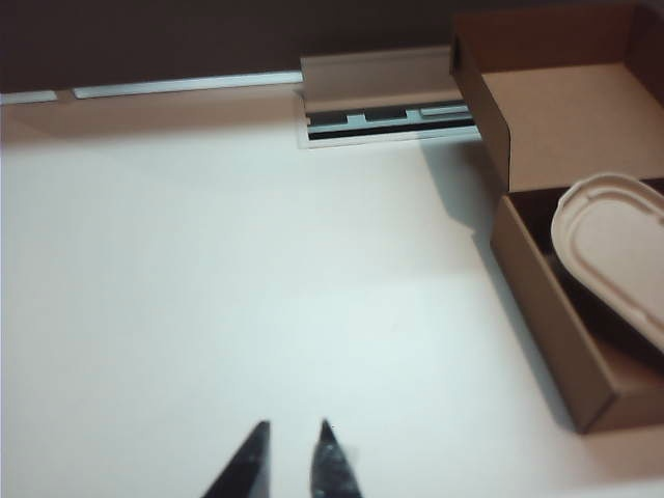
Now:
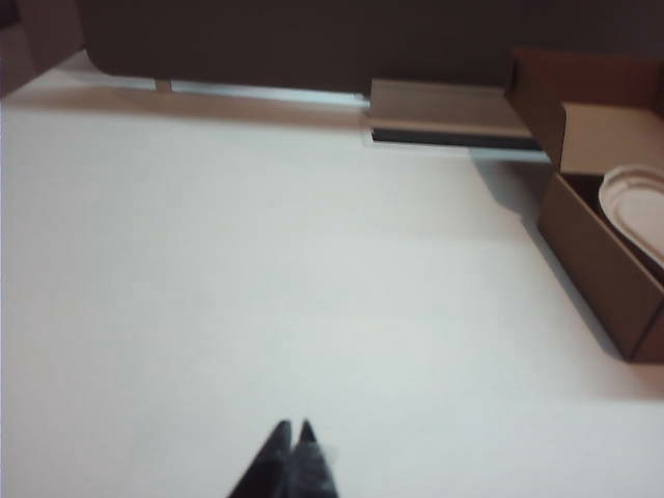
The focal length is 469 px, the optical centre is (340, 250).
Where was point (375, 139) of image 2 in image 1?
[311, 135]
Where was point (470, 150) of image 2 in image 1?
[419, 136]
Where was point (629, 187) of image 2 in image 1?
[591, 201]
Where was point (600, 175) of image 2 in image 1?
[558, 189]
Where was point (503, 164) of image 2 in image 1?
[456, 150]
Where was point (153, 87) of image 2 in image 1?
[53, 97]
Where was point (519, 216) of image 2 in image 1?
[470, 230]
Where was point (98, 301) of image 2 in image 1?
[6, 447]
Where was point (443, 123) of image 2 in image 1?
[389, 95]
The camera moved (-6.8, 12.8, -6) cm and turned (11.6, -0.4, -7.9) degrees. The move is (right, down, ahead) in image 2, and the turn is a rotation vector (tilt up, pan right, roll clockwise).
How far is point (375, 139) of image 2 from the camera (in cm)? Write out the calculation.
Match in image 1: (311, 135)
Lens distortion: small
Corrected for the turn = (311, 135) rotated by (-11.6, 0.4, 7.9) degrees = (324, 229)
Parallax in y = 229 - 139 = 90 px
Pixels from centre = 229 - 250 = -21 px
Depth = (focal length * move down - pixels from centre * move ahead) / parallax = (469 * 12.8 - (-21) * (-6)) / 90 = (6003.2 - 126) / 90 = 5877.2 / 90 = 65.3 cm
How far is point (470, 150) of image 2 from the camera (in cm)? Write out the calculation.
Match in image 1: (419, 136)
Lens distortion: small
Corrected for the turn = (419, 136) rotated by (-11.6, 0.4, 7.9) degrees = (428, 244)
Parallax in y = 244 - 150 = 94 px
Pixels from centre = 244 - 250 = -6 px
Depth = (focal length * move down - pixels from centre * move ahead) / parallax = (469 * 12.8 - (-6) * (-6)) / 94 = (6003.2 - 36) / 94 = 5967.2 / 94 = 63.5 cm
